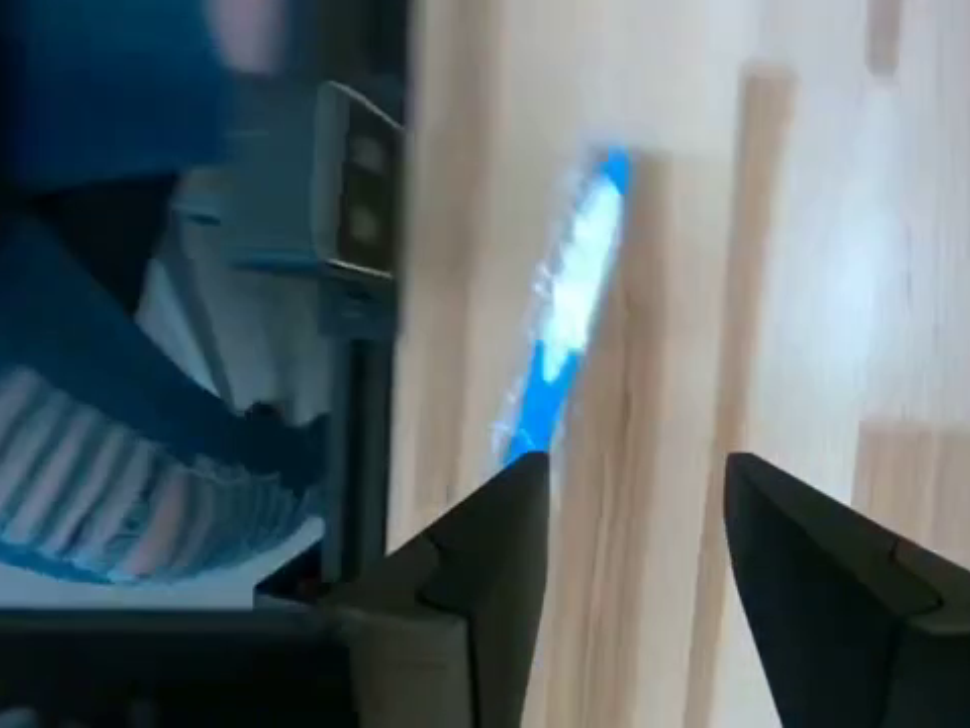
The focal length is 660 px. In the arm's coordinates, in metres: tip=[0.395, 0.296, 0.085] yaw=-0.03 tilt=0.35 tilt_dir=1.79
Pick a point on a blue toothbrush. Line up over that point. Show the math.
Blue toothbrush: pixel (560, 304)
Going straight down, the gripper lands at: (639, 423)
Gap right in the image ≈ -0.023 m
Gap up in the image ≈ 0.035 m
Image right, in the arm's axes = (cos(yaw), sin(yaw)) = (cos(-0.03), sin(-0.03)) = (1.000, -0.030)
Image up, in the arm's axes = (-sin(yaw), cos(yaw)) = (0.030, 1.000)
Move = gap right × image right + gap up × image up = -0.023 × (1.000, -0.030) + 0.035 × (0.030, 1.000) = (-0.022, 0.036) m
Target = tip + move = (0.395, 0.296) + (-0.022, 0.036) = (0.373, 0.332) m
Length of the move = √((-0.022)² + 0.036²) = 0.042 m
Already lined up (within 0.02 m)? 0.042 ≥ 0.02, so no
